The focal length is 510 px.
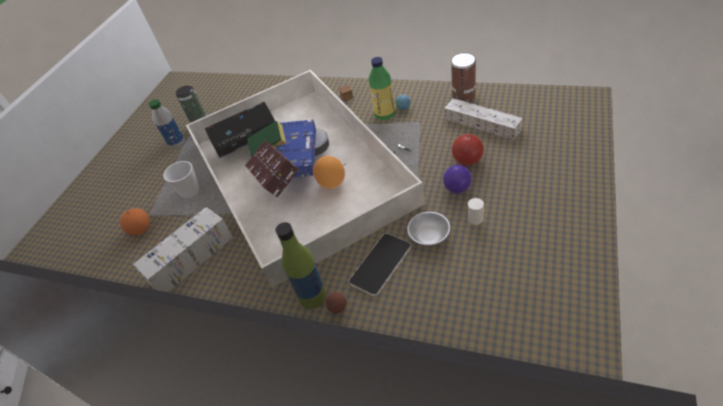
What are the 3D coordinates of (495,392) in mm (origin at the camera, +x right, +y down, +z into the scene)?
(175, 247, 657)

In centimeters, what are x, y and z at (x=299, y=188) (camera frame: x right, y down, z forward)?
(-15.8, -3.6, 129.1)

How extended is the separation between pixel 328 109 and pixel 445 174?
0.487 meters

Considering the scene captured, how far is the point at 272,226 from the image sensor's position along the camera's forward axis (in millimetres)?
1218

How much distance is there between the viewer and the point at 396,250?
110.7 cm

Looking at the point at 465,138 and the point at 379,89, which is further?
the point at 379,89

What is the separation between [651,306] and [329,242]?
138.5 centimetres

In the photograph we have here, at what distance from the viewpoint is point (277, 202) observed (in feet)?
4.168

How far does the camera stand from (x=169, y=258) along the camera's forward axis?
1.111 m

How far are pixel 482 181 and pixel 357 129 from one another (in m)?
0.371

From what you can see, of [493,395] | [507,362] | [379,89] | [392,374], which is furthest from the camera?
[379,89]

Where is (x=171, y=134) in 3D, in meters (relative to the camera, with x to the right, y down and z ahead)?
(-0.548, -0.197, 1.458)

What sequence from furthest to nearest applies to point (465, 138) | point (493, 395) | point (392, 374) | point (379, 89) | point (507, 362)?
1. point (379, 89)
2. point (465, 138)
3. point (392, 374)
4. point (493, 395)
5. point (507, 362)

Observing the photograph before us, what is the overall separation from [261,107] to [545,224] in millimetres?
791

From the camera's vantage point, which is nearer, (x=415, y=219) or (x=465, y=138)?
(x=415, y=219)

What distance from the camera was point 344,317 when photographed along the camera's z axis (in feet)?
3.367

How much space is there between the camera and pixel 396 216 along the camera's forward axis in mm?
1168

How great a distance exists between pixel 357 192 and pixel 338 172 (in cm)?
7.1

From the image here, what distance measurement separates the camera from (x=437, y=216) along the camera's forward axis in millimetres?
1137

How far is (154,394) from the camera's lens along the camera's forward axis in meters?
1.236

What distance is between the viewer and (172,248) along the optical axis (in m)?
1.131

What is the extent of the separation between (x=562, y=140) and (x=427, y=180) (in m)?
0.356

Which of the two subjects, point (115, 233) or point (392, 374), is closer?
point (392, 374)
